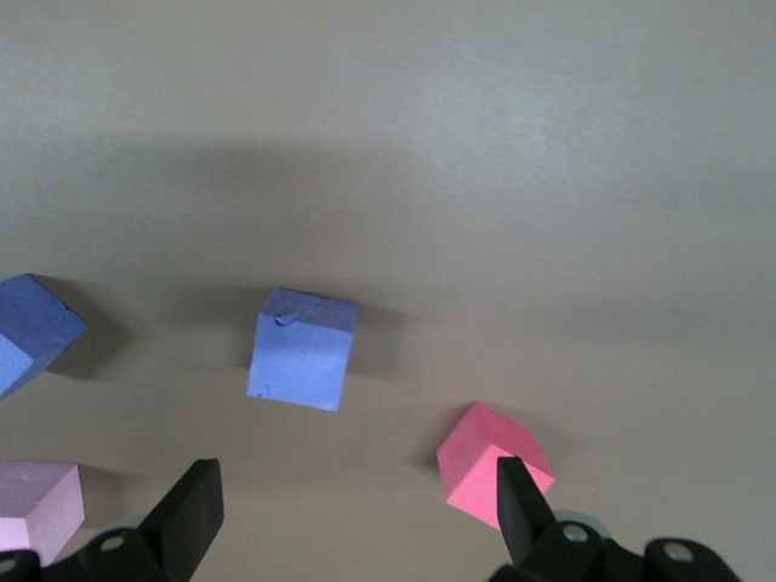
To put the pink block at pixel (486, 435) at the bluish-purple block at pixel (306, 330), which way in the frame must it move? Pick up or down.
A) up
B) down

A

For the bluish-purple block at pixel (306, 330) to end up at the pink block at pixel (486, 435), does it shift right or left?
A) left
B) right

B

